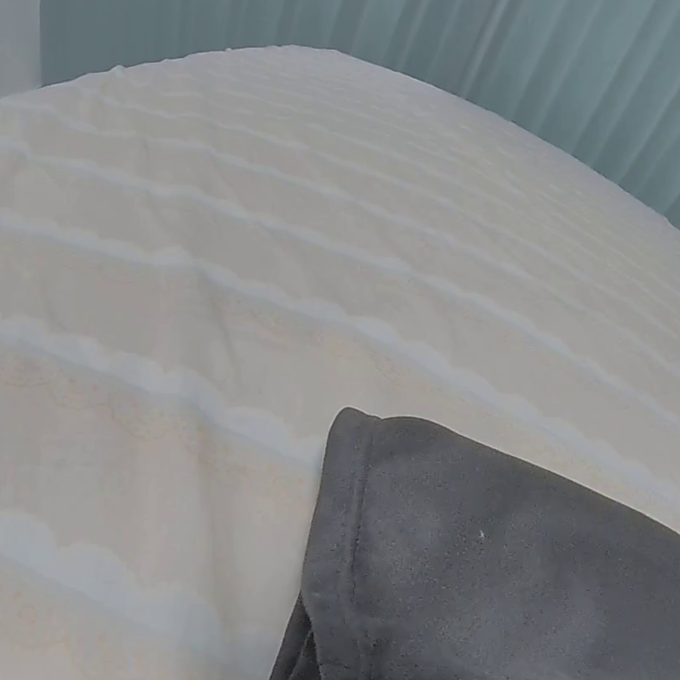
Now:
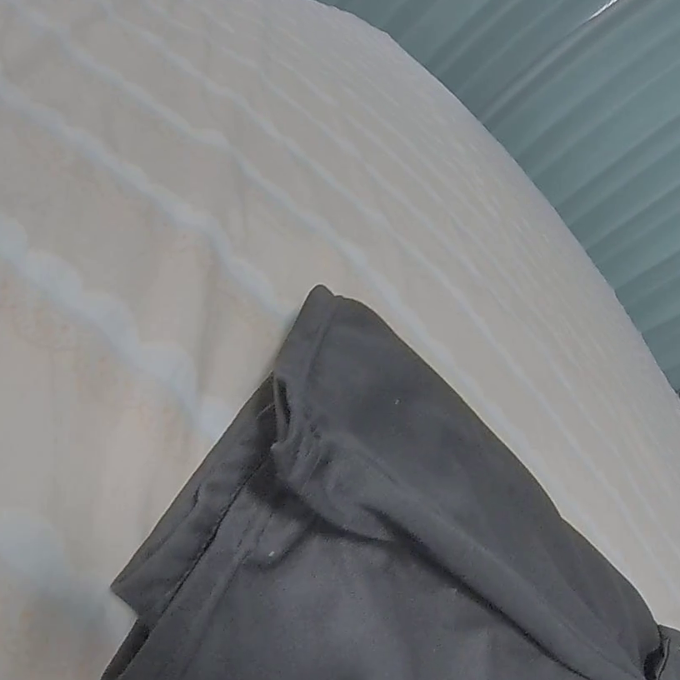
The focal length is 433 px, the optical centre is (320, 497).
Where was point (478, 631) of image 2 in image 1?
out of view
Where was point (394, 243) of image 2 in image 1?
[421, 290]
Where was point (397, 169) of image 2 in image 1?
[395, 192]
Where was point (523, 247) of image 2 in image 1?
[562, 217]
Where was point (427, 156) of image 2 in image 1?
[423, 160]
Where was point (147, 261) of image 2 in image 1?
[125, 469]
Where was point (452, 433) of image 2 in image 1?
[561, 540]
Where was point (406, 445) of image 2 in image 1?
[506, 594]
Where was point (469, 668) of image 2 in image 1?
out of view
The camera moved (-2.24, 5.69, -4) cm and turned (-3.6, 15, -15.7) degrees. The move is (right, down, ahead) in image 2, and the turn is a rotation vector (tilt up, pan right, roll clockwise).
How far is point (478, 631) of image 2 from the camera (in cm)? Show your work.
Match in image 1: out of view, so can't triangulate
Depth ≈ 19.3 cm
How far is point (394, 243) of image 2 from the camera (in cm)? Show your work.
Match in image 1: (421, 290)
Lens distortion: too large to triangulate
Depth ≈ 28.1 cm
